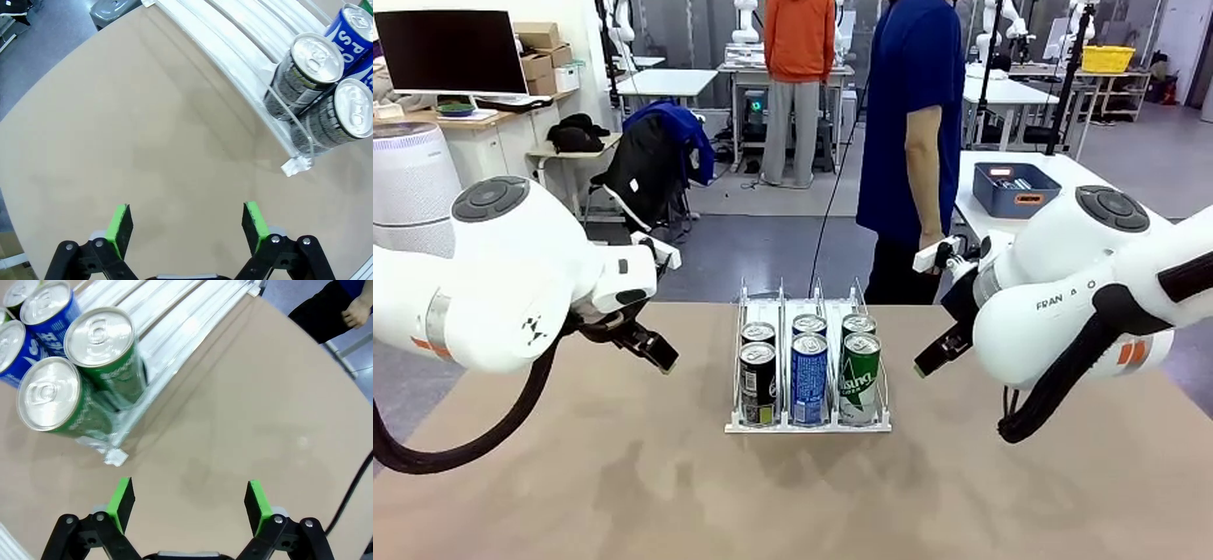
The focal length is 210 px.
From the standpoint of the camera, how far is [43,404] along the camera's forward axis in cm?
11.8

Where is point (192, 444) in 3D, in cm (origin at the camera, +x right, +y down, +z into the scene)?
(0.9, 2.4, 26.5)

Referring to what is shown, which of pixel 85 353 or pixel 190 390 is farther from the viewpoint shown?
pixel 190 390

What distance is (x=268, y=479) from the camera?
268 millimetres

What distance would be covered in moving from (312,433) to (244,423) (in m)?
0.120

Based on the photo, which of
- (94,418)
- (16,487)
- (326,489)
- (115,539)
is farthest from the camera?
(326,489)

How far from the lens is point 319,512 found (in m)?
0.269

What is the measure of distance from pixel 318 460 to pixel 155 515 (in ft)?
0.838

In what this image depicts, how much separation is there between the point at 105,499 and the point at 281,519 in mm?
219

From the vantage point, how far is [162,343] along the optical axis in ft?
0.906

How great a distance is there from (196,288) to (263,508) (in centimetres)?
33.7

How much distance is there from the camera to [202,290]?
0.301m

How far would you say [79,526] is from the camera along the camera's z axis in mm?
87

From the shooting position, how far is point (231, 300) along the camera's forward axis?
0.303 metres

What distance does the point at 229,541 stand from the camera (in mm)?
250

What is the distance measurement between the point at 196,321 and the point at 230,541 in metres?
0.318

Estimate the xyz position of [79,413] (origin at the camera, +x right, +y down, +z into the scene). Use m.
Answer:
(-0.073, -0.008, 0.131)

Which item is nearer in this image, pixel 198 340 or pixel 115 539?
pixel 115 539

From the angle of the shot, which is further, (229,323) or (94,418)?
(229,323)

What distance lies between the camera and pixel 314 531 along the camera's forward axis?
78mm

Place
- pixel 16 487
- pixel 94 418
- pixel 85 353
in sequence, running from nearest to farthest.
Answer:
pixel 85 353 < pixel 94 418 < pixel 16 487

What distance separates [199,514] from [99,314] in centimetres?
24.4

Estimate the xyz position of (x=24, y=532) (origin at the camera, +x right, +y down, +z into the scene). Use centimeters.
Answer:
(-24.5, 16.4, 21.9)
